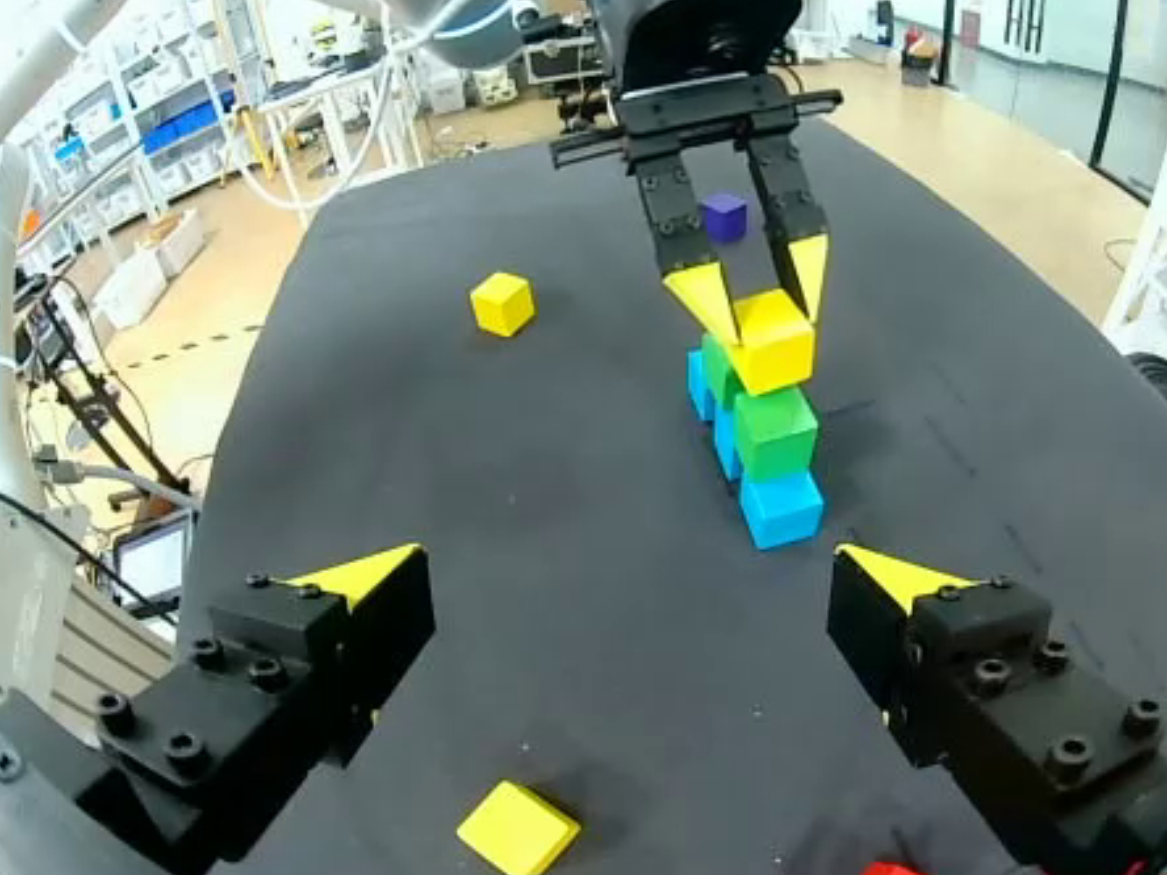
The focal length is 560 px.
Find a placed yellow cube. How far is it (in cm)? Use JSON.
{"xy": [771, 358], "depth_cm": 22.5}
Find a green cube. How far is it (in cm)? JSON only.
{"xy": [776, 429], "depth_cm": 22.8}
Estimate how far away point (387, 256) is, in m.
0.486
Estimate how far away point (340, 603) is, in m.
0.069
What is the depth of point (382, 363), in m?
0.369
